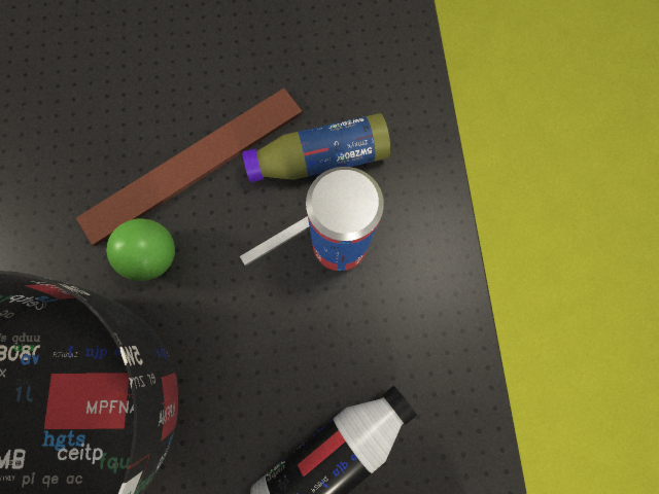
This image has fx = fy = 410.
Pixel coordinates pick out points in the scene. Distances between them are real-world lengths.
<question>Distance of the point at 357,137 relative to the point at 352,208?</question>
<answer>Approx. 13.4 centimetres</answer>
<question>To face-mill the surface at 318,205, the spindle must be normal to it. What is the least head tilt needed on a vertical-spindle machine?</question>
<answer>Approx. 0°</answer>
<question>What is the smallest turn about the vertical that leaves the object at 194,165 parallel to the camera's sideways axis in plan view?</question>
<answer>Approx. 35°</answer>
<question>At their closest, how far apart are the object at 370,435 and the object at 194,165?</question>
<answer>Approx. 26.2 centimetres</answer>
